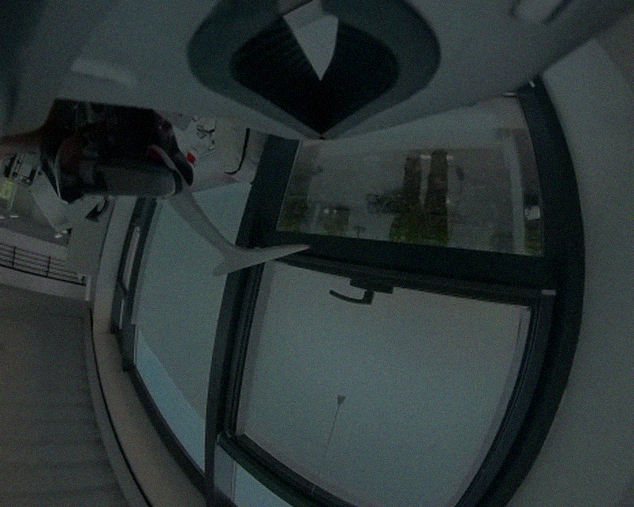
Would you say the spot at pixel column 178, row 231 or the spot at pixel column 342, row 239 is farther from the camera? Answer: Comparing how far the spot at pixel column 178, row 231 and the spot at pixel column 342, row 239 are from the camera, the farther is the spot at pixel column 178, row 231.
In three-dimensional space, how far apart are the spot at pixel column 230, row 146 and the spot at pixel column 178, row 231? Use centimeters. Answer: Going straight from the spot at pixel column 230, row 146 to the spot at pixel column 178, row 231 covers 89.1 cm.
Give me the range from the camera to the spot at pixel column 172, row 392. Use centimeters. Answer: Looking through the camera, the spot at pixel column 172, row 392 is about 104.0 cm away.
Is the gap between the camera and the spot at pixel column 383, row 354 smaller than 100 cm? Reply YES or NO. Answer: YES.
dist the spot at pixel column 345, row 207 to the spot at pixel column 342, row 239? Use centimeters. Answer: Between the spot at pixel column 345, row 207 and the spot at pixel column 342, row 239, the distance is 21.9 cm.
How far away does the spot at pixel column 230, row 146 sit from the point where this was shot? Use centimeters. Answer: The spot at pixel column 230, row 146 is at a depth of 80.2 cm.
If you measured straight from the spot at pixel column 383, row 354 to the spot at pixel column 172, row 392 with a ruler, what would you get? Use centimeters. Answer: A string stretched from the spot at pixel column 383, row 354 to the spot at pixel column 172, row 392 would measure 137.6 cm.
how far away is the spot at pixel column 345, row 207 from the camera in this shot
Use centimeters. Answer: The estimated depth of the spot at pixel column 345, row 207 from the camera is 73.2 cm.
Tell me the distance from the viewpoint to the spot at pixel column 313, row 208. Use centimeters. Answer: The depth of the spot at pixel column 313, row 208 is 80.3 cm.
